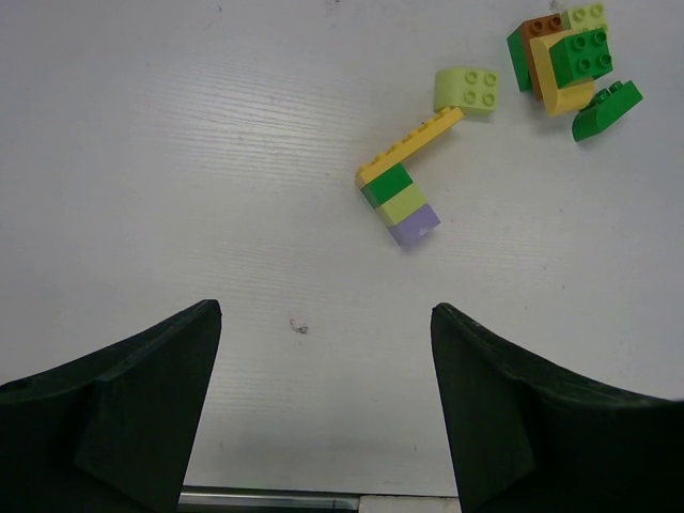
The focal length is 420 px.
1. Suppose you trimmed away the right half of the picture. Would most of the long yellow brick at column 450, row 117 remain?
No
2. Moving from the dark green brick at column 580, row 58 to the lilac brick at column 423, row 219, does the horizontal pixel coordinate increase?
No
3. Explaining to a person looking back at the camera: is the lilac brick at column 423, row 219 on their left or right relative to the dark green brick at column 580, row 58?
Right
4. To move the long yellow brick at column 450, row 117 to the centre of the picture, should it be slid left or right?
Left
